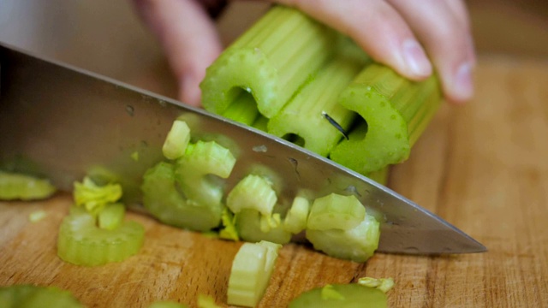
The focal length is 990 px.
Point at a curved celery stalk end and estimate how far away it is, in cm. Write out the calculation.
Position in the image: (372, 133)
Edge pixels: (369, 86), (374, 170)
Size in pixels = sqrt((374 - 369)**2 + (170 - 86)**2) = 84 px
Physical size ~ 2.8 cm
Depth = focal length * physical size / size in pixels = 990 * 2.8 / 84 = 33.0 cm
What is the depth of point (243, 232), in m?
0.350
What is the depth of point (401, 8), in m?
0.381
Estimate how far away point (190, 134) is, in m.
0.340
